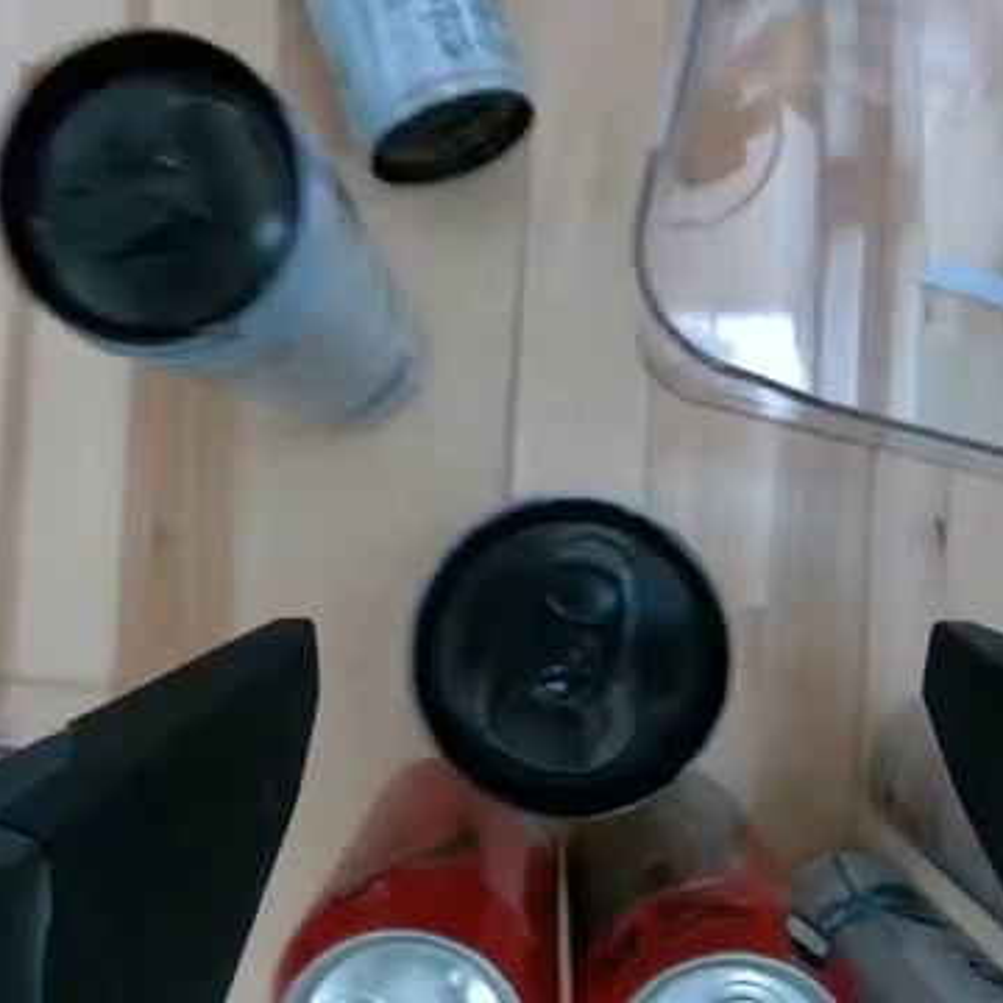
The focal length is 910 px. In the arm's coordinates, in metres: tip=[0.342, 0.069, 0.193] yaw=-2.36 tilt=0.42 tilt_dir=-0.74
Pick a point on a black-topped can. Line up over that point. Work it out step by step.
Black-topped can: pixel (566, 656)
Going straight down, the gripper lands at: (605, 634)
Gap right in the image ≈ -0.006 m
Gap up in the image ≈ -0.004 m
Image right, in the arm's axes = (cos(yaw), sin(yaw)) = (cos(-2.36), sin(-2.36)) = (-0.710, -0.704)
Image up, in the arm's axes = (-sin(yaw), cos(yaw)) = (0.704, -0.710)
Move = gap right · image right + gap up · image up = -0.006 · (-0.710, -0.704) + (-0.004) · (0.704, -0.710) = (0.001, 0.007) m
Target = tip + move = (0.342, 0.069) + (0.001, 0.007) = (0.343, 0.076) m
Distance to move = √(0.001² + 0.007²) = 0.007 m
Lined up already (within 0.02 m)? 0.007 < 0.02, so yes
